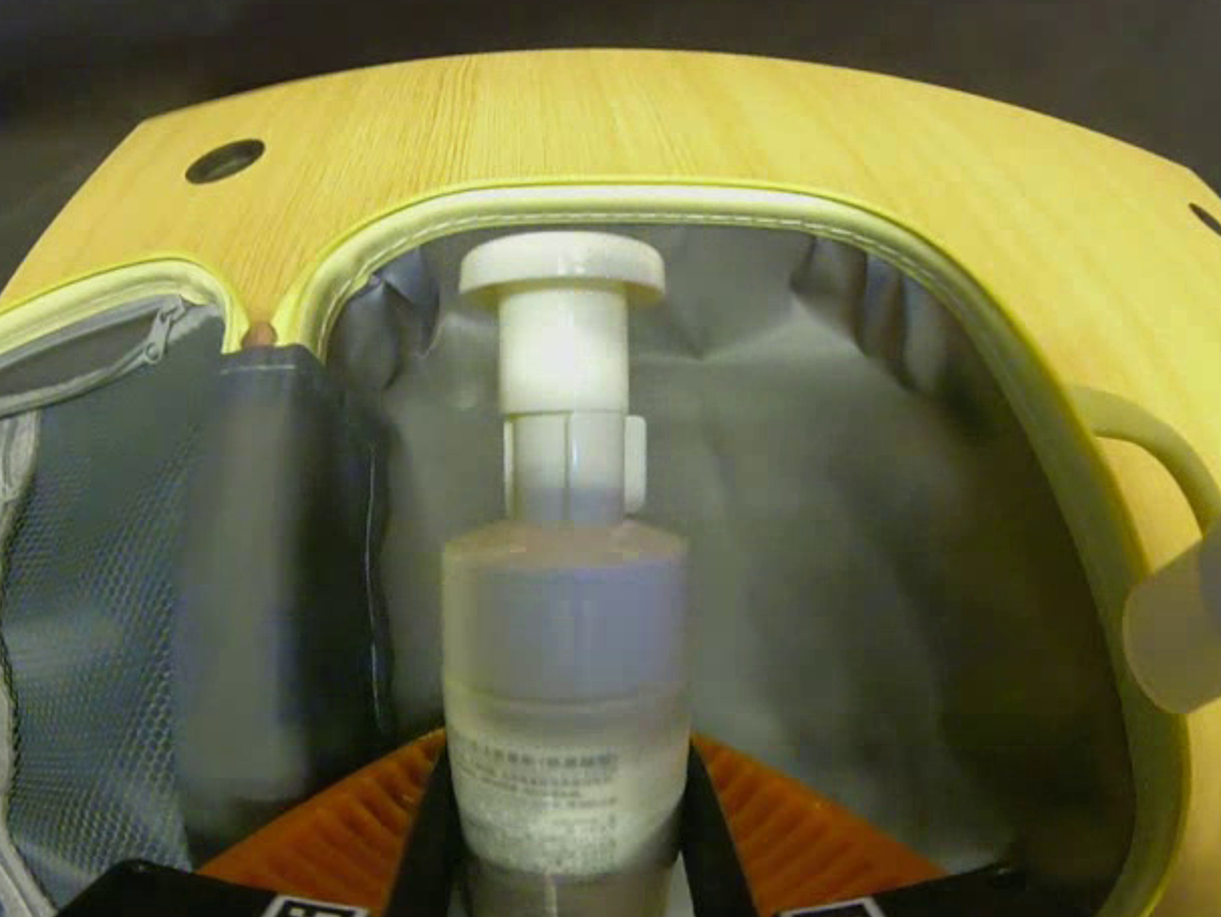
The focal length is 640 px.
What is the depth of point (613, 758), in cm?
10.0
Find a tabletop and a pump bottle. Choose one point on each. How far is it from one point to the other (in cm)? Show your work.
Tabletop: at (696, 117), depth ≈ 36.2 cm
Pump bottle: at (565, 694), depth ≈ 9.8 cm
Gap across the image ≈ 32.7 cm
Depth gap = 36.2 - 9.8 = 26.4 cm
Total distance = √(gap across the image² + depth gap²) = √(32.7² + 26.4²) = 42.0 cm
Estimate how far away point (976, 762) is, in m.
0.15
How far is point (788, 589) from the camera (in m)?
0.19
